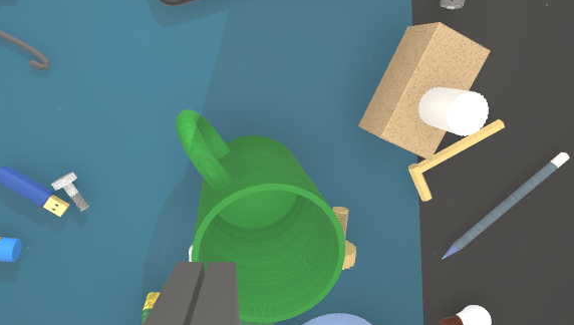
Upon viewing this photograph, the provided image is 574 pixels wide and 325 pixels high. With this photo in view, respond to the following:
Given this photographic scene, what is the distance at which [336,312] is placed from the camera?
1.014 feet

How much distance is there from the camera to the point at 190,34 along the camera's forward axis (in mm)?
235

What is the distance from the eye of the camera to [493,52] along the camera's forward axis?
273mm

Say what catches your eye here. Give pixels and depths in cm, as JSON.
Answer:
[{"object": "hex key", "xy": [447, 154], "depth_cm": 27.8}, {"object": "plug", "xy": [30, 190], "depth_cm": 23.4}, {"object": "bolt", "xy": [70, 190], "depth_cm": 23.9}, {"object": "box", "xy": [414, 76], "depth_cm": 22.4}, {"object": "cap", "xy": [454, 110], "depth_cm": 20.0}, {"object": "mug", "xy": [264, 224], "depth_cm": 27.3}]

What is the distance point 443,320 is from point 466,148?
0.143 meters

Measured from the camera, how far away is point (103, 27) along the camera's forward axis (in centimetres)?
22.7

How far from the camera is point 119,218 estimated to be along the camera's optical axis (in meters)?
0.259

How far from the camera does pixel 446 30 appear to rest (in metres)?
0.219

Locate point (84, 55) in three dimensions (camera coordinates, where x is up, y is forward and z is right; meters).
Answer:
(0.064, 0.229, -0.122)

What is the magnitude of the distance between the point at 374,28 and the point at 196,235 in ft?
0.582

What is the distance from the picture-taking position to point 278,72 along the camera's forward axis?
0.822 ft

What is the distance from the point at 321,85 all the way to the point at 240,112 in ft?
0.188

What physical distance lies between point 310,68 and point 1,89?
7.47 inches

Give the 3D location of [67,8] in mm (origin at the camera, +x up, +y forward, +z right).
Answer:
(90, 221, -128)

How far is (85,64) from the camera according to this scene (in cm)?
23.0
